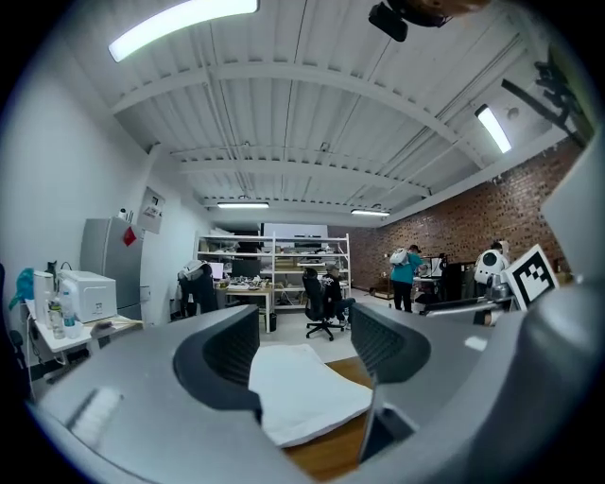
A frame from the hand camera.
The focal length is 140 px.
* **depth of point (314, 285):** 1.88 m
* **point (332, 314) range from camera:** 1.84 m
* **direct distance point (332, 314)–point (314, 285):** 0.51 m
